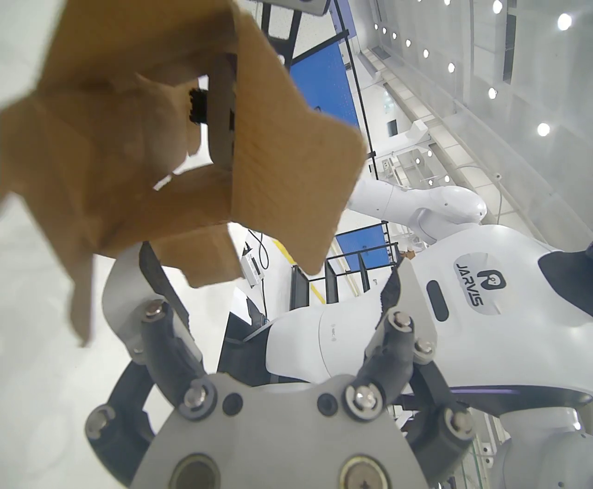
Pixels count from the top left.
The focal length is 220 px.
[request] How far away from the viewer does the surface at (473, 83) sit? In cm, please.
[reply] Estimated at 352.6 cm.
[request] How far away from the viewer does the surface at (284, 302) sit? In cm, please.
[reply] Estimated at 208.1 cm.
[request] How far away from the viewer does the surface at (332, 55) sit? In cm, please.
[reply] Estimated at 224.6 cm.
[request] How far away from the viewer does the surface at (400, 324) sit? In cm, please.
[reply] Estimated at 8.3 cm.
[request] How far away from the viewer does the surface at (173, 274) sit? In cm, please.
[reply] Estimated at 37.7 cm.
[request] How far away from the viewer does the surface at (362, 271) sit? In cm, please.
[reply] Estimated at 211.5 cm.
